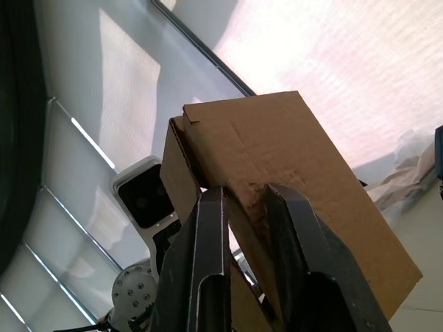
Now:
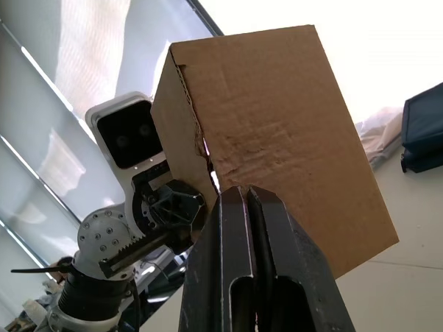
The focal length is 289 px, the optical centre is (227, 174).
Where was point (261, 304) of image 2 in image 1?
on the gripper
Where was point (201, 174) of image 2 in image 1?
hidden
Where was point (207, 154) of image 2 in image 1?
moved
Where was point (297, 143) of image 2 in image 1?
moved
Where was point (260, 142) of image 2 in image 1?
moved
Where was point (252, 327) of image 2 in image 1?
on the gripper
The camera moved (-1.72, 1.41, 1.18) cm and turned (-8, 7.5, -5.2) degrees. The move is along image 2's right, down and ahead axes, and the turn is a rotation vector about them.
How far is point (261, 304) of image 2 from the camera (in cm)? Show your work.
In image 1: it moves with the camera, so can't triangulate
Depth ~ 6.3 cm
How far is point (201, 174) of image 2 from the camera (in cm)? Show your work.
In image 1: hidden, so can't triangulate
Depth ~ 11.9 cm
